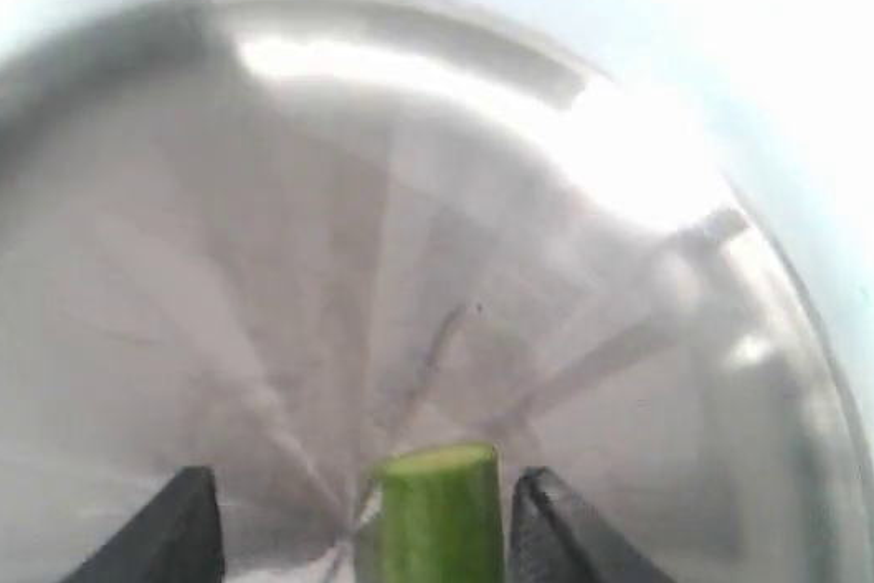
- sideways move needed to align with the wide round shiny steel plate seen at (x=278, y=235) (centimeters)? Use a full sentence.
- Taken left-right from the claw, the wide round shiny steel plate seen at (x=278, y=235) is located 2.2 cm left.
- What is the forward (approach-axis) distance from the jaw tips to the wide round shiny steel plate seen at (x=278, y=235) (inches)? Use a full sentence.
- The approach depth from the fingertips to the wide round shiny steel plate seen at (x=278, y=235) is about 3.9 in.
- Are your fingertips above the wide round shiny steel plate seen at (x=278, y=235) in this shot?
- No.
